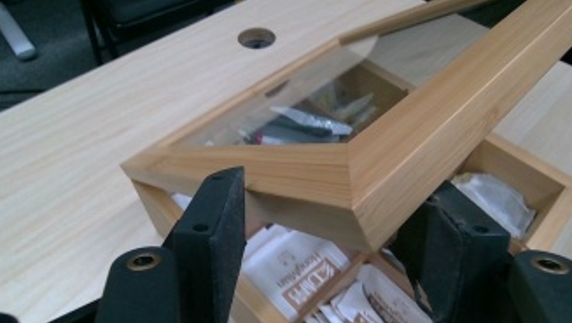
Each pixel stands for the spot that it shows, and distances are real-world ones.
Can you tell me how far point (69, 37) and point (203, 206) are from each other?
6.028 ft

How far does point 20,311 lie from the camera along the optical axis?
10.91 inches

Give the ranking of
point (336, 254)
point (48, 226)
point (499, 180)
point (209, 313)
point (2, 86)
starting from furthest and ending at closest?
point (2, 86) > point (48, 226) > point (499, 180) > point (336, 254) > point (209, 313)

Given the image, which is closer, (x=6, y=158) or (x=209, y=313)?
(x=209, y=313)

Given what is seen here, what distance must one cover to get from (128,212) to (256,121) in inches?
5.72

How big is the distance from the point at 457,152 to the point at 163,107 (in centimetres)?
37.2

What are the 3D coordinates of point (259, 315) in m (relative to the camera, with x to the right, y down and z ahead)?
(-0.014, 0.084, 0.204)

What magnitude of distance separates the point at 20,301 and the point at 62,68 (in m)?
1.44

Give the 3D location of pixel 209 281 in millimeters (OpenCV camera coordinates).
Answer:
(-15, 23, 73)

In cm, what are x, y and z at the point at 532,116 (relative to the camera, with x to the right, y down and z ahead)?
(27.1, -5.0, 41.3)

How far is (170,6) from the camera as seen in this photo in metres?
1.01

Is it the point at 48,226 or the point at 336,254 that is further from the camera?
the point at 48,226

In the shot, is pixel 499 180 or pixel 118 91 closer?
pixel 499 180

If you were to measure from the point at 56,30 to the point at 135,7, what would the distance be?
0.91 m

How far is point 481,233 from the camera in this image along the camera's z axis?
0.07 m

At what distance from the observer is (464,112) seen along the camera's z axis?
9.5cm

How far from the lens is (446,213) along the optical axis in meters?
0.08

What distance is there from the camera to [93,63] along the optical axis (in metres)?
1.49

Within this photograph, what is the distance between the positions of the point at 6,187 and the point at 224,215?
0.36m

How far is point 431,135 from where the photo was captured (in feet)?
0.29

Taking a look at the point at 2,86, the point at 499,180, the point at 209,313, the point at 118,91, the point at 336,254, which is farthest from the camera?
the point at 2,86

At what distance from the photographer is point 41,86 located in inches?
55.62

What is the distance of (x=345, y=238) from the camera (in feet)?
0.29
